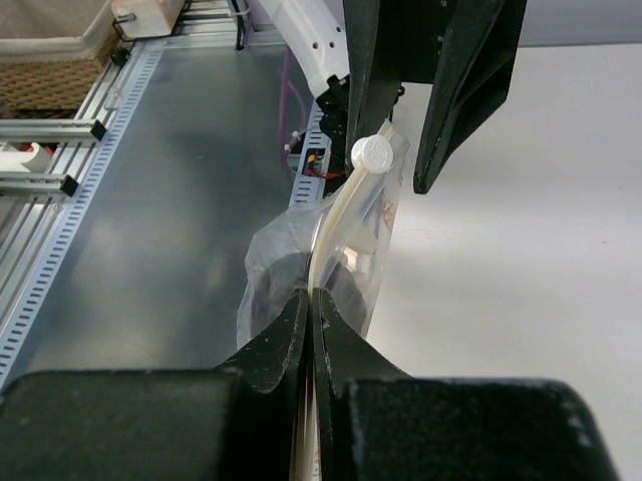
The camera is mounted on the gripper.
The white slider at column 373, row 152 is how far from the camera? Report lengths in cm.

15.6 cm

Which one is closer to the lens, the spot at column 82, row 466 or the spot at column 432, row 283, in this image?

the spot at column 82, row 466

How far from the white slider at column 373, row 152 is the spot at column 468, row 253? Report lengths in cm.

38.3 cm

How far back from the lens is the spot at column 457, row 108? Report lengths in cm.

17.4 cm

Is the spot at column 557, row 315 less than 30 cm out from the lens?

no

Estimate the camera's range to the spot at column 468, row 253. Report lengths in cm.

49.8 cm

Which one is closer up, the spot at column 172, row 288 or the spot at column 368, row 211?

the spot at column 368, row 211

